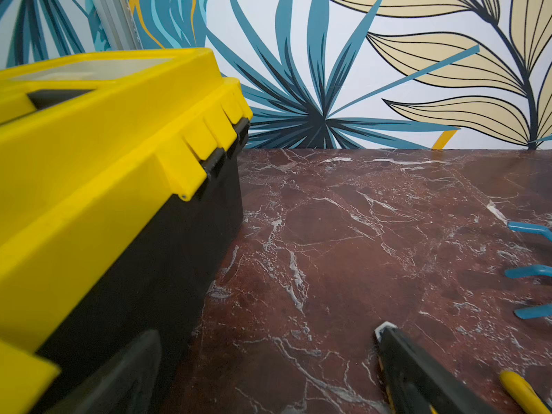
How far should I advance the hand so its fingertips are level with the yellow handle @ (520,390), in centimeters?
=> 2.2 cm or so.
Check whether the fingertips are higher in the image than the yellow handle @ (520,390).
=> Yes.
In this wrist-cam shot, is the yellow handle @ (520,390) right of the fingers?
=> yes
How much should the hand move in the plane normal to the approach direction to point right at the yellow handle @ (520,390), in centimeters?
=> It's 16.3 cm right and 7.9 cm down in the gripper's frame.
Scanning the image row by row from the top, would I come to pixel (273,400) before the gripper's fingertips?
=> No.
